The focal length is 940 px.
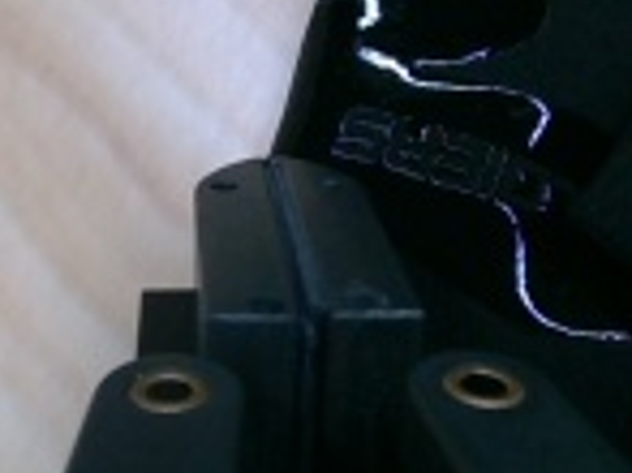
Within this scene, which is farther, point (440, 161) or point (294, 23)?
point (294, 23)

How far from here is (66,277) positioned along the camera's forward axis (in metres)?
0.118

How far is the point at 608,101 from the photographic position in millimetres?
117

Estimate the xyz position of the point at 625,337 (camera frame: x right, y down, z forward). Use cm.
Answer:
(3.1, 1.0, 10.2)

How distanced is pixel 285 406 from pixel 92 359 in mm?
45

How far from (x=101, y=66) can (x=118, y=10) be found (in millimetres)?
10

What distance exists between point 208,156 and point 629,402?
0.195 ft

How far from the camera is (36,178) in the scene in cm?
12.3

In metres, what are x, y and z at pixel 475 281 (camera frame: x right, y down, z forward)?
(0.016, 0.005, 0.102)

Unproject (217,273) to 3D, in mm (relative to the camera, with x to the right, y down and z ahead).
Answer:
(-9, 3, 80)

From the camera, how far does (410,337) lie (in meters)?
0.077

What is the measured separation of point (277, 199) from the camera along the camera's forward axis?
0.093m

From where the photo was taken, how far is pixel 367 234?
0.087 metres

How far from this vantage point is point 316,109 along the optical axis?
114mm

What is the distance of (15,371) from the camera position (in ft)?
0.370

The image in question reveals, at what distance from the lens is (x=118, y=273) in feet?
0.389

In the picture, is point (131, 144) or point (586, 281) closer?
point (586, 281)

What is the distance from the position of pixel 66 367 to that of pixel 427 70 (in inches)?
2.29

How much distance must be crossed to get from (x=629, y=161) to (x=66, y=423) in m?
0.072
